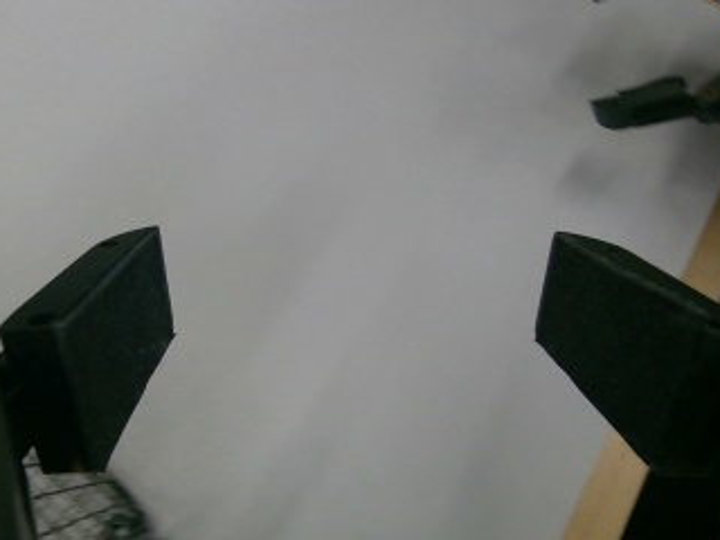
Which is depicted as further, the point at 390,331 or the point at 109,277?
the point at 390,331

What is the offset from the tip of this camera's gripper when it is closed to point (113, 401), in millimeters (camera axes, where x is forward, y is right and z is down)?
(-31, -36, 26)

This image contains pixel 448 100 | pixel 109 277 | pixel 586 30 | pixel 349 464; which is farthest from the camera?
pixel 586 30

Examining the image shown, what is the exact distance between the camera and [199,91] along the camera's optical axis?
0.906 ft

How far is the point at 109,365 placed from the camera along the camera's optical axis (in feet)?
0.250

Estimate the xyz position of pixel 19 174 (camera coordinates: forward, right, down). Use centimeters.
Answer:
(24.2, -17.9, -5.0)

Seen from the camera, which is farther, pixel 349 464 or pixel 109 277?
pixel 349 464

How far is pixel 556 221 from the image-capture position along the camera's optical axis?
0.911 feet

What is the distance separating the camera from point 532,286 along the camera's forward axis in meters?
0.261

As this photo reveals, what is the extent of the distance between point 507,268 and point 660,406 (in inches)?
7.49

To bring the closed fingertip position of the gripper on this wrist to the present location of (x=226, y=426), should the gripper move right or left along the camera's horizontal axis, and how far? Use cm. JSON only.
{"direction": "left", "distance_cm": 5.7}

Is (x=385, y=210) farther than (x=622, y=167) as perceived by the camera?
No

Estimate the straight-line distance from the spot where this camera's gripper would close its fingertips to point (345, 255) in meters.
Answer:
0.144

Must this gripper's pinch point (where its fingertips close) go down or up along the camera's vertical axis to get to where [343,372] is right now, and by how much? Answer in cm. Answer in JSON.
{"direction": "down", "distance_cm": 5.3}

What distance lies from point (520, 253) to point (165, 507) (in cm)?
21.2

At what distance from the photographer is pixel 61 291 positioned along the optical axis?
73mm

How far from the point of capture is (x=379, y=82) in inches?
11.64

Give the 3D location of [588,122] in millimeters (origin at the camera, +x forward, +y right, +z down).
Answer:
(307, 138, -90)

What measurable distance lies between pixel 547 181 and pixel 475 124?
0.053 meters

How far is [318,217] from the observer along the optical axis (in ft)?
0.844

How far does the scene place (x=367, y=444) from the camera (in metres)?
0.222

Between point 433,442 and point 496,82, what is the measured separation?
21.7cm

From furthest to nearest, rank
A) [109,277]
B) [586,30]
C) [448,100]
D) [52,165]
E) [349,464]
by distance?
[586,30], [448,100], [52,165], [349,464], [109,277]

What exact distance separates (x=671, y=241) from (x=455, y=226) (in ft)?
0.406

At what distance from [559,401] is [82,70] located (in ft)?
1.033

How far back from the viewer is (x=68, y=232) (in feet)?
0.774

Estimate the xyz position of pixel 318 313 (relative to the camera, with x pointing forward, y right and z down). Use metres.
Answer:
(0.238, -0.021, 0.021)
